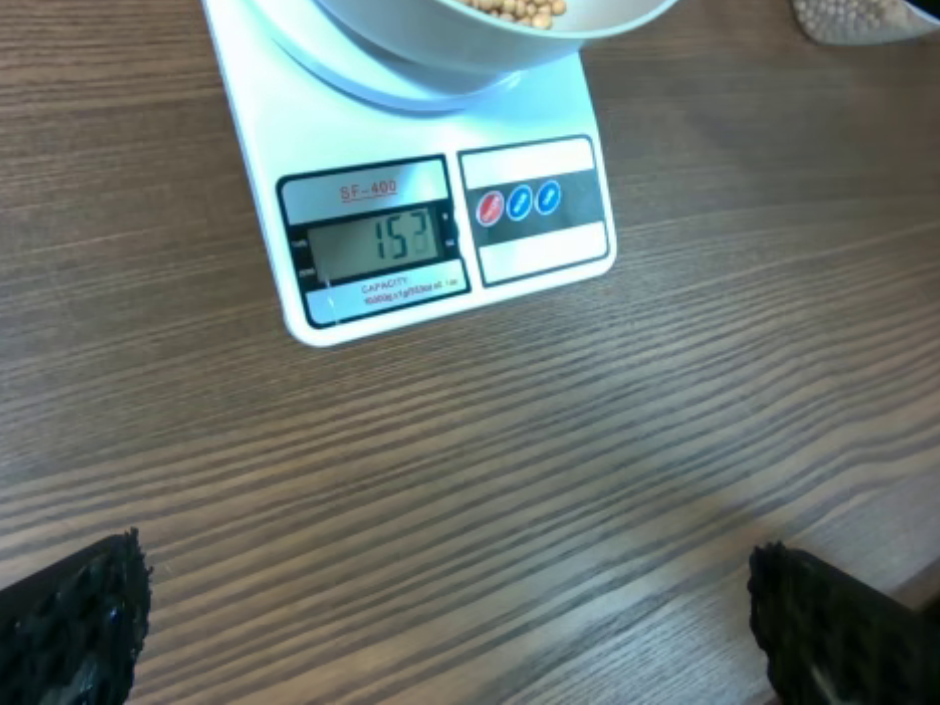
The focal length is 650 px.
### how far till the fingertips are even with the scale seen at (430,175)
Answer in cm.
Something like 18.5 cm.

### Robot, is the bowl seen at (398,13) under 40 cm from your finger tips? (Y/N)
Y

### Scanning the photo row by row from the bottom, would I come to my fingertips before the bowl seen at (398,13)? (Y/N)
Y.

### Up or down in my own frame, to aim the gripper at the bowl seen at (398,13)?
For pointing at the bowl seen at (398,13), the required vertical shift in the gripper's own frame is up.

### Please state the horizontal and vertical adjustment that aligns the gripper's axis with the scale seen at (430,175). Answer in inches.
You'd move 0.5 in to the left and 0.8 in up.

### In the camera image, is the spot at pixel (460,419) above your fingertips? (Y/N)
Y.

